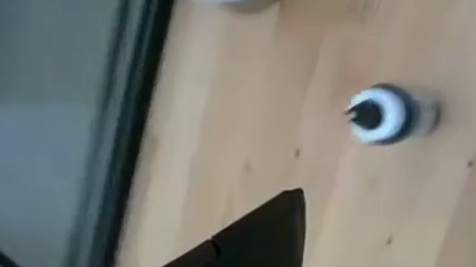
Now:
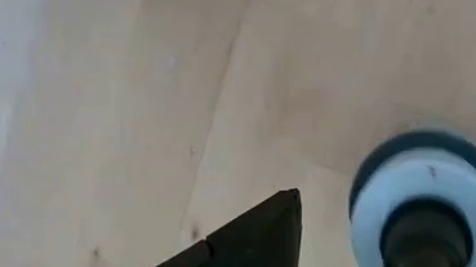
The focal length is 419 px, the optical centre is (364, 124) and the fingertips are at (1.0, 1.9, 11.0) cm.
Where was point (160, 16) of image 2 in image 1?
[282, 41]
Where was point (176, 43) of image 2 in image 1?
[289, 54]
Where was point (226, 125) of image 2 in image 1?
[313, 95]
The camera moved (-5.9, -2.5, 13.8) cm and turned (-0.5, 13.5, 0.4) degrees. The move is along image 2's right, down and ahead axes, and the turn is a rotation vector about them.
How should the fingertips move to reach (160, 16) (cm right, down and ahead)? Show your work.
Match in image 1: (282, 41)
Lens distortion: small, but the shift is too small to rely on once the turn is undone
Estimated depth ≈ 18.1 cm
Right of the camera = (x − centre x) × depth / focal length = (160 − 364) × 18.1 / 419 = -8.8 cm
Down from the camera = (y − centre y) × depth / focal length = (16 − 124) × 18.1 / 419 = -4.7 cm
From the fingertips = (right, down, depth) − fingertips = (-8.8, -4.7, 18.1) − (1.0, 1.9, 11.0) = (-9.8, -6.6, 7.1) cm
Is that point where the fingertips would close? no
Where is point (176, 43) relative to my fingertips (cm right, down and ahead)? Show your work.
Match in image 1: (289, 54)
Lens distortion: small
Corrected for the turn = (289, 54) rotated by (0.5, -13.5, -0.4) degrees = (180, 46)
Shift in x = 180 − 176 = 4 px, too small to triangulate
Estimated depth ≈ 18.0 cm
Right of the camera = (x − centre x) × depth / focal length = (176 − 364) × 18.0 / 419 = -8.1 cm
Down from the camera = (y − centre y) × depth / focal length = (43 − 124) × 18.0 / 419 = -3.5 cm
From the fingertips = (right, down, depth) − fingertips = (-8.1, -3.5, 18.0) − (1.0, 1.9, 11.0) = (-9.1, -5.4, 7.0) cm
Is that point where the fingertips would close? no
